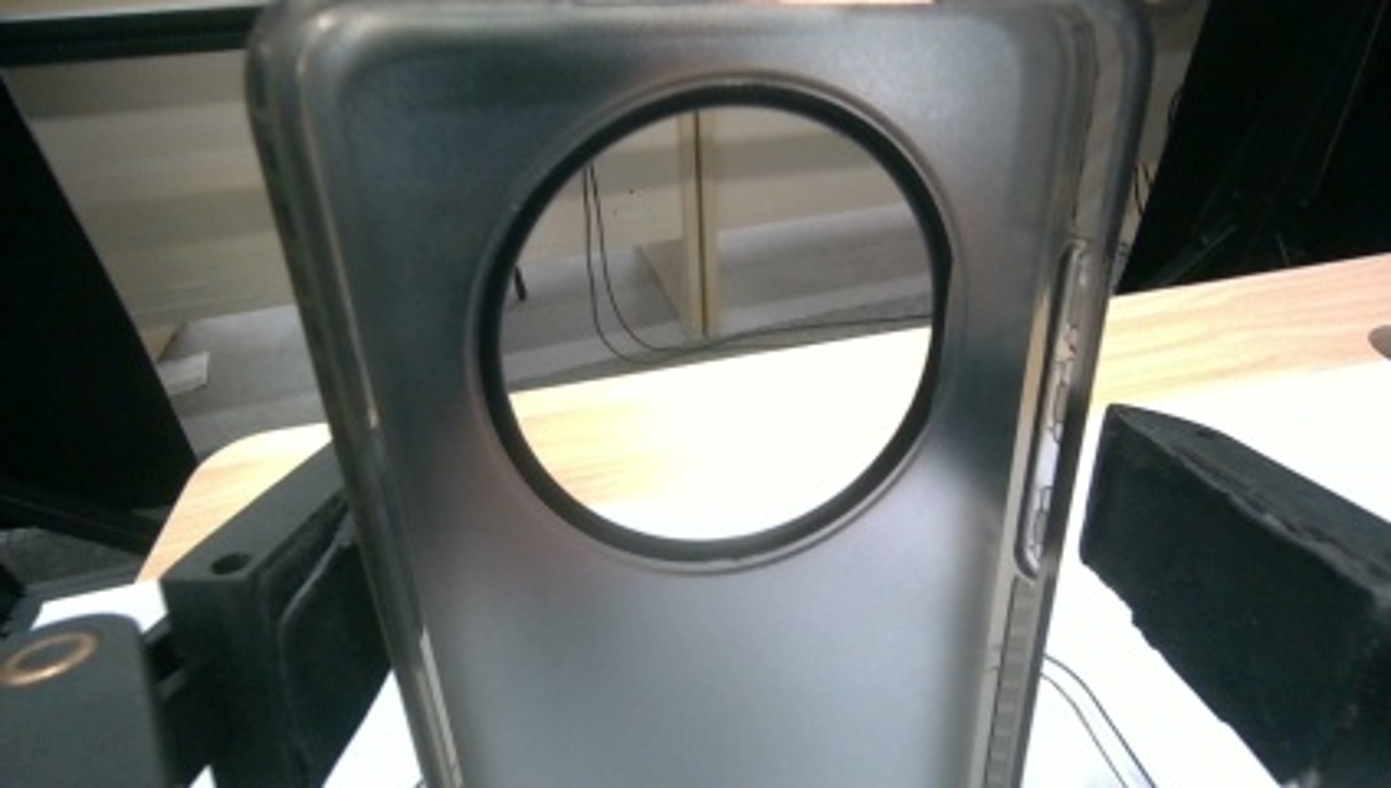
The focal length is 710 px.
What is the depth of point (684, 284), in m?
1.507
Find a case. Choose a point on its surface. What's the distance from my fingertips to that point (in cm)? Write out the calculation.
Where the fingertips would meet: at (756, 441), depth ≈ 11.4 cm
Case: at (808, 651), depth ≈ 8.2 cm
Ahead = object depth - fingertip depth = 8.2 - 11.4 = -3.2 cm
Right of the fingertips ≈ 0.3 cm
Down from the fingertips ≈ 2.2 cm
Straight-line distance = sqrt(ahead^2 + right^2 + down^2) = sqrt((-3.2)^2 + 0.3^2 + 2.2^2) = 3.9 cm
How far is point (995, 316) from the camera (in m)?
0.068
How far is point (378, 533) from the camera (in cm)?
7.0
